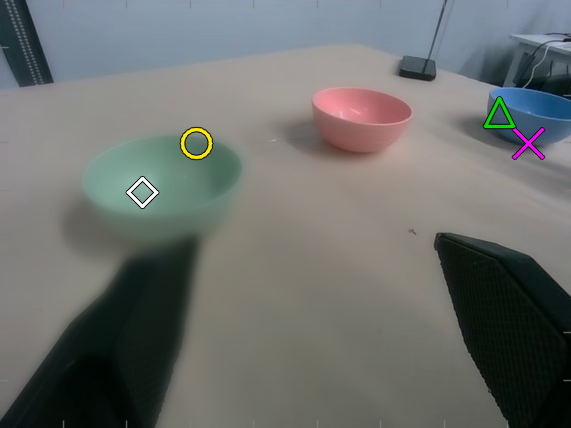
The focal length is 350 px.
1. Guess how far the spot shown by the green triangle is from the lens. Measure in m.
0.483 m
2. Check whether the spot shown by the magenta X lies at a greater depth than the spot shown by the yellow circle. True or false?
true
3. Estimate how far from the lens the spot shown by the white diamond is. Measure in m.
0.333 m
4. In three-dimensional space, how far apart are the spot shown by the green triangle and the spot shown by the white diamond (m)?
0.474 m
